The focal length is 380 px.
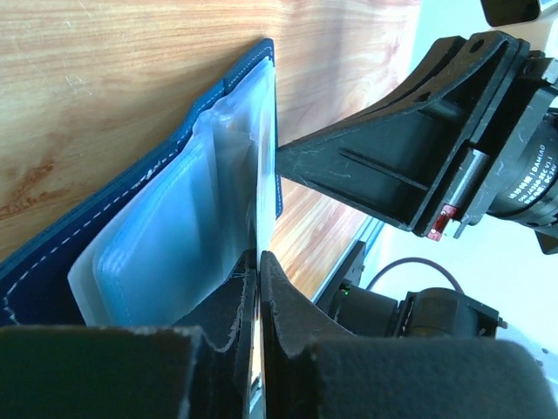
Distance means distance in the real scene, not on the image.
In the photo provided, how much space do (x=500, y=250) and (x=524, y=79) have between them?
49.4 cm

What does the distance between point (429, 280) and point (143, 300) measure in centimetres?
63.6

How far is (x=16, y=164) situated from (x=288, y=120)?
6.08 inches

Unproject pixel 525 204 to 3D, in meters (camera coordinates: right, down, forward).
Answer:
(0.131, -0.002, 0.206)

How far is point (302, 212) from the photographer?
0.917 feet

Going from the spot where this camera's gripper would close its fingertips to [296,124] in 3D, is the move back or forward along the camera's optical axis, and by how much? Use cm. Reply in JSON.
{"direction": "forward", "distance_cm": 8.4}

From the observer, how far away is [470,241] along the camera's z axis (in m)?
0.609

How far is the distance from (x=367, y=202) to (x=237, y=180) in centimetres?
8.3

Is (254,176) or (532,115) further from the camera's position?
(532,115)

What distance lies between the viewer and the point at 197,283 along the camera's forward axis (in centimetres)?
14.2

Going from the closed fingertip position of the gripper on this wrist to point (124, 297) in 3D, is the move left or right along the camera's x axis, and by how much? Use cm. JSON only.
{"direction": "left", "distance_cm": 3.7}

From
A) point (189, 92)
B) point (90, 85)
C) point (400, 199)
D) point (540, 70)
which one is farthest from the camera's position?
point (400, 199)

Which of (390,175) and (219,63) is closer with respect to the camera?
(219,63)

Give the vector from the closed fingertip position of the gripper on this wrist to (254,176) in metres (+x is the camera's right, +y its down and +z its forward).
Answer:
(-0.002, -0.032, 0.005)

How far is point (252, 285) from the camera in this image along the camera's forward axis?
0.104m

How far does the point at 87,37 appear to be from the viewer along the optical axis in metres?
0.099

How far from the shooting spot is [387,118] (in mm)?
186

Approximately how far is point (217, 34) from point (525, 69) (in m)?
0.139

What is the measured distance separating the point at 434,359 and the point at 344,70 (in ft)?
0.932

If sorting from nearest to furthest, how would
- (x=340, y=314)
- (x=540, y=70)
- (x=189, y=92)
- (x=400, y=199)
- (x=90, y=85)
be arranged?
(x=90, y=85)
(x=189, y=92)
(x=540, y=70)
(x=400, y=199)
(x=340, y=314)

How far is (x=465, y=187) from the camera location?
18.9 centimetres

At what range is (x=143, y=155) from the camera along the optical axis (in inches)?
5.01

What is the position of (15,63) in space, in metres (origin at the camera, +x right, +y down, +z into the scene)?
(-0.062, -0.034, 0.085)

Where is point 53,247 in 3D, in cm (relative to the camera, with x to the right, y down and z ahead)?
(-6.2, 1.0, 10.0)

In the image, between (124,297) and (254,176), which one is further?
(254,176)

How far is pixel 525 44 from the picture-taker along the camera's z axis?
17.4 cm

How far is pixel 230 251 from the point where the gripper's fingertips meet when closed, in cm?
1.6
